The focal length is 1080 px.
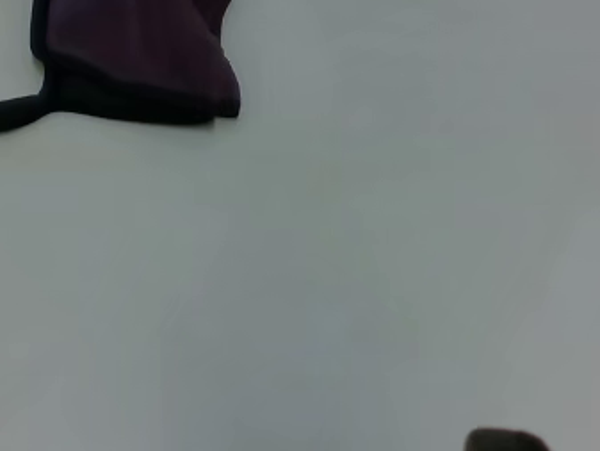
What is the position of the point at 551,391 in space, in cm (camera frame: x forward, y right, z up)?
(53.0, 11.7, -7.8)

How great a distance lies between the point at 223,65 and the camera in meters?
0.592

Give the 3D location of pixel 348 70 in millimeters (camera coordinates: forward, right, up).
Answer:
(617, 27, 88)

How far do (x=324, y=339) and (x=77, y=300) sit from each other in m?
0.121

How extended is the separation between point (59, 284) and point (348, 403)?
0.492 feet

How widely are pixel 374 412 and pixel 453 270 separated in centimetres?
9.0

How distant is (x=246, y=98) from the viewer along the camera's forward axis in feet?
1.959

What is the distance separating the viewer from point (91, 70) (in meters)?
0.576

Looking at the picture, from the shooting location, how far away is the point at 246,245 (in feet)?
1.800

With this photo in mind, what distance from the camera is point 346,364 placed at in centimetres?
52.1

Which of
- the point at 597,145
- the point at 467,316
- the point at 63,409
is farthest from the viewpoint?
the point at 597,145

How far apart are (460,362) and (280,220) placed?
11.3 cm

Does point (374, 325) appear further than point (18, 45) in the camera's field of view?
No

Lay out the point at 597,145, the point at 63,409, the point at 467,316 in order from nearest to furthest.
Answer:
1. the point at 63,409
2. the point at 467,316
3. the point at 597,145

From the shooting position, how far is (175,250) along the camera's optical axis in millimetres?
541

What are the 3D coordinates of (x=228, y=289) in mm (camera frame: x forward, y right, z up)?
(534, -35, -32)

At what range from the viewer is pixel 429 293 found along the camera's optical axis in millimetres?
548

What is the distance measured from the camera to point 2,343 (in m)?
0.502

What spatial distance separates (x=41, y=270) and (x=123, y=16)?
0.160 metres

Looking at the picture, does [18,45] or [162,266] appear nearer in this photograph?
[162,266]

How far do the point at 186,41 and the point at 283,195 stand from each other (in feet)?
0.341

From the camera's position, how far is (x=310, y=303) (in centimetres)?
53.6
